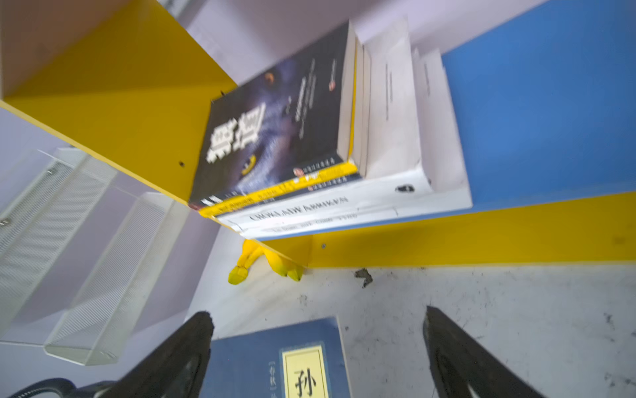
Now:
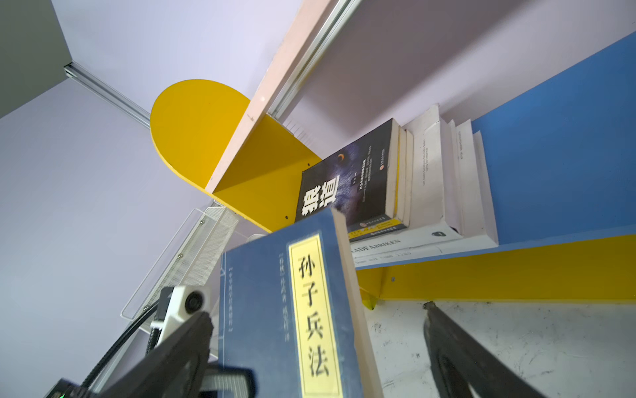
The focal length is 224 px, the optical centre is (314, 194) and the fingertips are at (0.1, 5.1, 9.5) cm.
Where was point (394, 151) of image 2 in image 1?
[349, 67]
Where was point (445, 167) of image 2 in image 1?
[417, 97]
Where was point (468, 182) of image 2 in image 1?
[438, 124]
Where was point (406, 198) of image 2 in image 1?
[363, 136]
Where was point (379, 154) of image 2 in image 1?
[329, 68]
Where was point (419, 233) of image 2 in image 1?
[378, 187]
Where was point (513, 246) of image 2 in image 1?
[487, 207]
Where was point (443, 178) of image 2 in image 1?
[416, 111]
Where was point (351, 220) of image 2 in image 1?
[280, 165]
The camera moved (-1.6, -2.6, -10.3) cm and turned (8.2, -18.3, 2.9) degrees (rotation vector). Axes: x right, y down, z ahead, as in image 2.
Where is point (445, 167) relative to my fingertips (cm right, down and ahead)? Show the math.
In image 1: (417, 97)
Lens distortion: small
Without the rotation = (417, 97) rotated by (-8.2, 18.3, -2.9) degrees = (507, 108)
Shift in x = 507 - 445 = 62 px
Pixels from centre = 507 - 314 = 193 px
Depth = (focal length * move right - pixels from centre * move ahead) / shift = (224 * (-1.6) - 193 * (-10.3)) / 62 = (-358.4 - (-1987.9)) / 62 = 1629.5 / 62 = 26.3 cm
Right of the camera ≈ 15.4 cm
Down from the camera ≈ -2.9 cm
Offset = (right, down, depth) - fingertips = (15.4, -2.9, 26.3) - (0.1, 5.1, 9.5) = (15.3, -8.0, 16.8) cm
Would closing now pinch that exact spot? no
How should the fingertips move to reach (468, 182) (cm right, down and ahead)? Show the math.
In image 1: (438, 124)
Lens distortion: small
Without the rotation = (438, 124) rotated by (-8.2, 18.3, -2.9) degrees = (543, 134)
Shift in x = 543 - 468 = 75 px
Pixels from centre = 543 - 314 = 229 px
Depth = (focal length * move right - pixels from centre * move ahead) / shift = (224 * (-1.6) - 229 * (-10.3)) / 75 = (-358.4 - (-2358.7)) / 75 = 2000.3 / 75 = 26.7 cm
Right of the camera = (x - centre x) * depth / focal length = (468 - 314) * 26.7 / 224 = 18.4 cm
Down from the camera = (y - centre y) * depth / focal length = (182 - 194) * 26.7 / 224 = -1.4 cm
Offset = (right, down, depth) - fingertips = (18.4, -1.4, 26.7) - (0.1, 5.1, 9.5) = (18.3, -6.5, 17.2) cm
Would closing now pinch that exact spot? no
